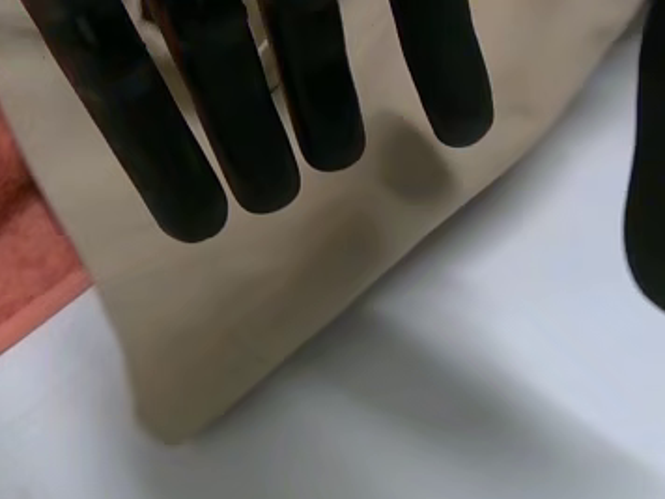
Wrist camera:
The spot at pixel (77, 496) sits 19.4 centimetres from the camera.
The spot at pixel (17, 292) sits 25.0 centimetres from the camera.
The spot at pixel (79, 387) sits 21.6 centimetres from the camera.
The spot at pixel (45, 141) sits 25.6 centimetres from the camera.
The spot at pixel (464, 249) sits 22.3 centimetres from the camera.
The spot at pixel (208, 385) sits 20.2 centimetres from the camera.
